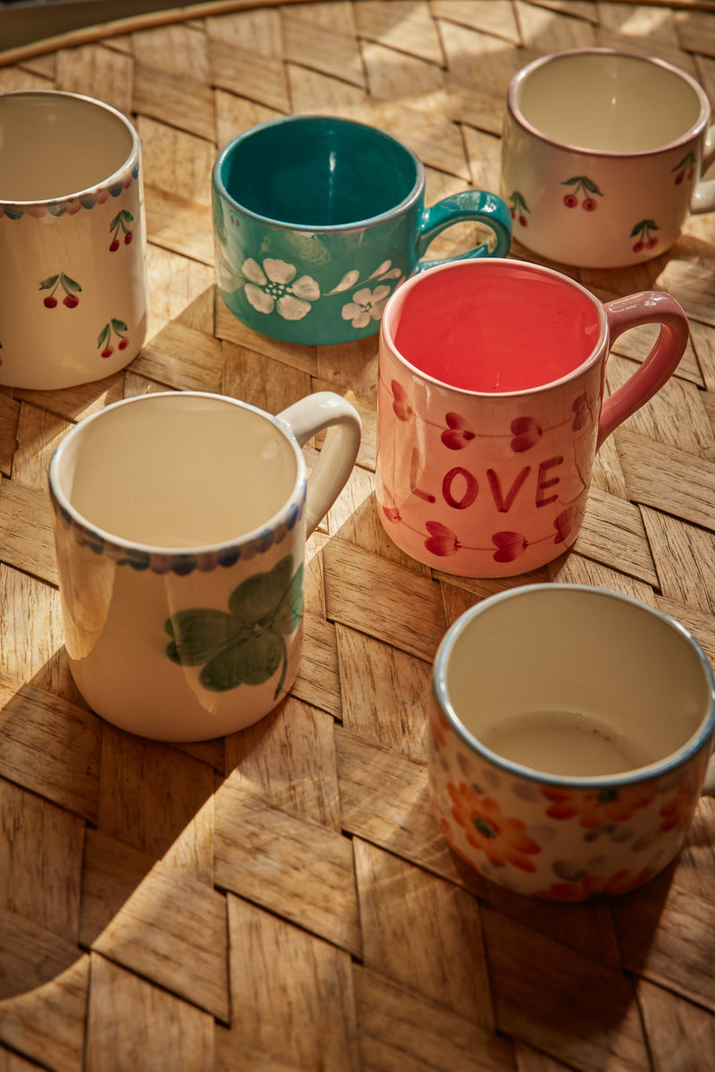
Give the depth of the mug rim at (x=177, y=550) relative to the camera.
~54.8 centimeters

What margin of depth does point (x=5, y=361) have over the pink love mug at (x=501, y=409)?
~10.8 centimeters

Give me the difference in range between the teal mug with white flowers at (x=329, y=225) and point (x=58, y=695), the first being farther.
~14.4 centimeters

